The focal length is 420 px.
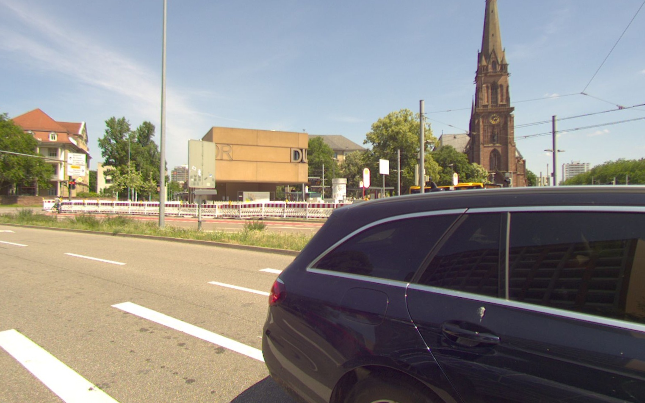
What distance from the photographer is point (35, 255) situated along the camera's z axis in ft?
34.6

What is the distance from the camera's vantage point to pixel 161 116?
15.9 m

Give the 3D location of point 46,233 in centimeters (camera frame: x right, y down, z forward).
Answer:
(-1151, 130, 1725)

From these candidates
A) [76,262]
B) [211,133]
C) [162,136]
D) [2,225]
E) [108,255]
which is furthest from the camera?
[211,133]

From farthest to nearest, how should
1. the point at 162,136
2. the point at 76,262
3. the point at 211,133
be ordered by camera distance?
the point at 211,133, the point at 162,136, the point at 76,262

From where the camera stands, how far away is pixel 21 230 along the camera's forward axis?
19.5 m

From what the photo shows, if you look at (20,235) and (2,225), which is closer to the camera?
(20,235)

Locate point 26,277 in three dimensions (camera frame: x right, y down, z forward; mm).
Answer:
(-5492, 1365, 7670)

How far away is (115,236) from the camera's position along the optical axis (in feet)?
49.9

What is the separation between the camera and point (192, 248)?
11.7m

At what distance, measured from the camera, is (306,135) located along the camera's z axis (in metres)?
40.5

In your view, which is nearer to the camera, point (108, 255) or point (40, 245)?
point (108, 255)

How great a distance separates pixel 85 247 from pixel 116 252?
2.06 metres

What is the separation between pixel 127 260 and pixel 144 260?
379 millimetres

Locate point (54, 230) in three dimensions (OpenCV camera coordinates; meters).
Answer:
(-11.76, 1.24, 18.15)

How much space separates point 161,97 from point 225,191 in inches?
1005

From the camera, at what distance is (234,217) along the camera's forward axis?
30478 millimetres

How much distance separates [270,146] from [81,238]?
25.0 metres

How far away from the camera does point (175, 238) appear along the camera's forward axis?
1335 cm

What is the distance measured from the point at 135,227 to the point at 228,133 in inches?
814

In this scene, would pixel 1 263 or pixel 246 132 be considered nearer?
pixel 1 263

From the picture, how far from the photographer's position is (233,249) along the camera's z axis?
37.0ft

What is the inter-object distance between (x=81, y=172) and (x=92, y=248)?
38.0 metres
